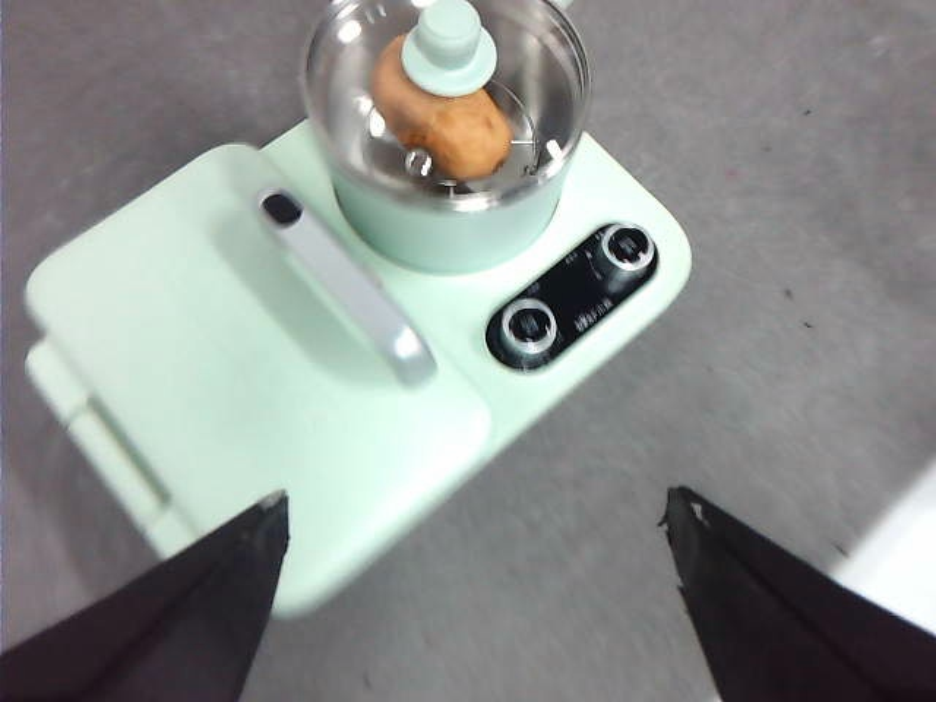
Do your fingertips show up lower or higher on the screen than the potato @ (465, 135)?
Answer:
Lower.
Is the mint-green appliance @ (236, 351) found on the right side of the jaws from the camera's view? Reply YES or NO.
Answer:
NO.
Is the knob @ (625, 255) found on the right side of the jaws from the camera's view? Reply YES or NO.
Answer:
YES.
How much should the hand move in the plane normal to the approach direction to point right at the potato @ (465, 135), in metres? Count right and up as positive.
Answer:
(-0.008, 0.054)
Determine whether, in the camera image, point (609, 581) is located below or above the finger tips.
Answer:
Below.
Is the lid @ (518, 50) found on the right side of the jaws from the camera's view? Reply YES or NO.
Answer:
YES.
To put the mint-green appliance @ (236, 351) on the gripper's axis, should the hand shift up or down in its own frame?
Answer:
down
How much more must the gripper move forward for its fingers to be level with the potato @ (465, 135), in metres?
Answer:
0.286
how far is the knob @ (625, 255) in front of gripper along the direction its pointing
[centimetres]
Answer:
31.2
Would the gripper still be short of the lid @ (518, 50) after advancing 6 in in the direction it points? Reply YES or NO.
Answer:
YES.
